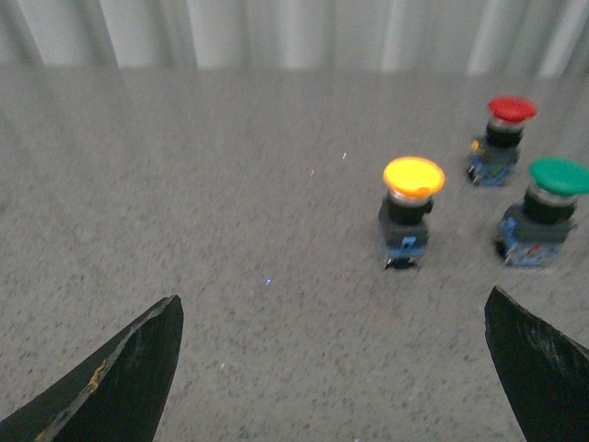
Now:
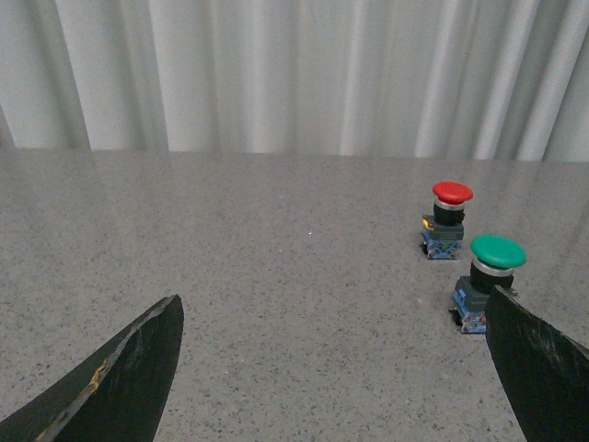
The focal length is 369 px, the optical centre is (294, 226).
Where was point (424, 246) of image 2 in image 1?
[471, 171]
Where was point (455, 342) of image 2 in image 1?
[497, 273]
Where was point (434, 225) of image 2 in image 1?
[486, 146]
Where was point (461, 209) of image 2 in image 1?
[519, 129]
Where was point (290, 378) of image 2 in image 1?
[316, 301]
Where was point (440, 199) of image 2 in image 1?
[496, 116]
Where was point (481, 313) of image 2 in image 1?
[532, 244]
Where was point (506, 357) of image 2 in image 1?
on the gripper
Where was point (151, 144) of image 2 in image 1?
[179, 59]
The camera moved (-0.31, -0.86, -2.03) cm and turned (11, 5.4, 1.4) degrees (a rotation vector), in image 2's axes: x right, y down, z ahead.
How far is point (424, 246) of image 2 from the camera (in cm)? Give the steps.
In image 1: (471, 171)
Lens distortion: small
Corrected for the turn = (471, 171) rotated by (-11, -5.4, -1.4) degrees = (428, 239)
Parallax in y = 239 - 246 = -7 px, too small to triangulate
Depth ~ 39.8 cm
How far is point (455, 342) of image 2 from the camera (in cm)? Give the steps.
In image 1: (497, 273)
Lens distortion: small
Corrected for the turn = (497, 273) rotated by (-11, -5.4, -1.4) degrees = (463, 339)
Parallax in x = 463 - 455 = 8 px, too small to triangulate
Depth ~ 28.6 cm
